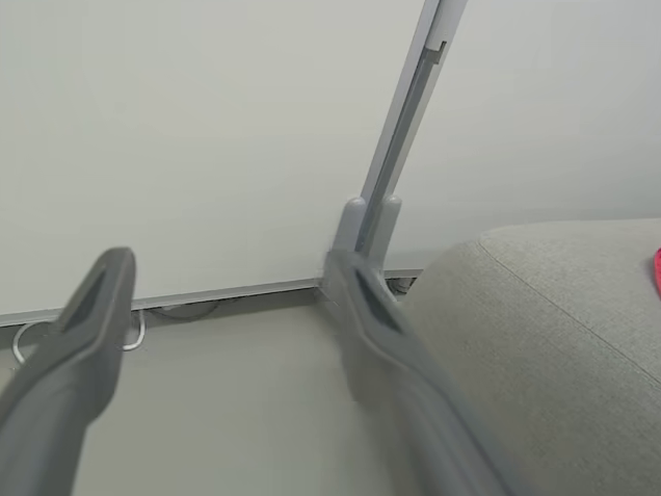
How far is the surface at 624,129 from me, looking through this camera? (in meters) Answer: roughly 1.122 meters
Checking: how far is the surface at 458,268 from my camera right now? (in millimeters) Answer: roughly 615 millimeters
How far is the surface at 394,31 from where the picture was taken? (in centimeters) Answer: roughly 71.9 centimeters
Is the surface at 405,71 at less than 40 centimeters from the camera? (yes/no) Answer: no
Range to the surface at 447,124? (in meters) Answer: roughly 0.873 meters
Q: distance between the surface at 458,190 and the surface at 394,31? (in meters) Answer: roughly 0.360 meters
